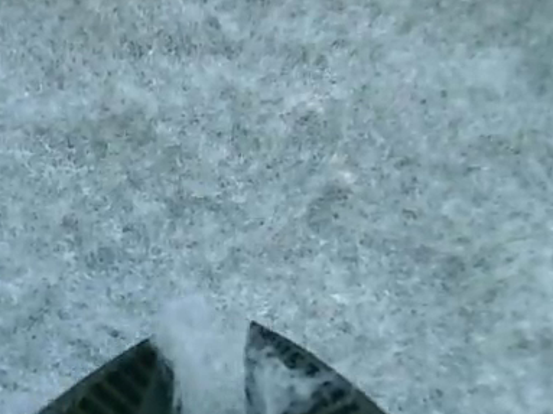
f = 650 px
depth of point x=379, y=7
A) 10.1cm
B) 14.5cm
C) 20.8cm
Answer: B
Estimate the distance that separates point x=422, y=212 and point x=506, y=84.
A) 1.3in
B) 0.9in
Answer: A
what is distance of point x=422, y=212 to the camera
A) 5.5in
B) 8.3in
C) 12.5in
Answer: A
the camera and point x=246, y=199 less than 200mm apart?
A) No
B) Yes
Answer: B
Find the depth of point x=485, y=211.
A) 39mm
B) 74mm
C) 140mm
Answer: C
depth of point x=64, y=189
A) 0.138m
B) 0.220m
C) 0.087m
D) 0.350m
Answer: A
